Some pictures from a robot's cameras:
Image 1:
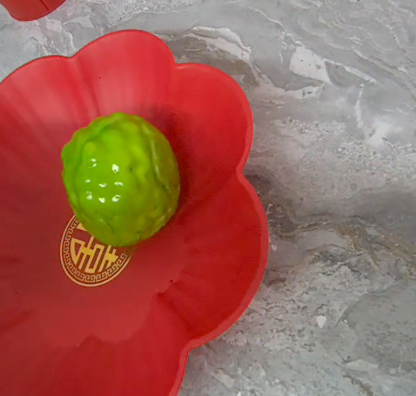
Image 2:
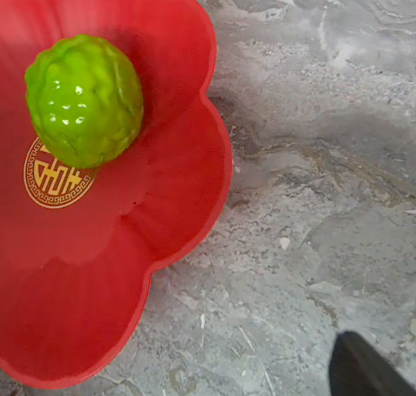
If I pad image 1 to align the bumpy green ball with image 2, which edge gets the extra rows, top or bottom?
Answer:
Bottom
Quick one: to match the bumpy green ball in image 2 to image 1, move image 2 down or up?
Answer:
Down
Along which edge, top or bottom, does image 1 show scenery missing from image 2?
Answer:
Top
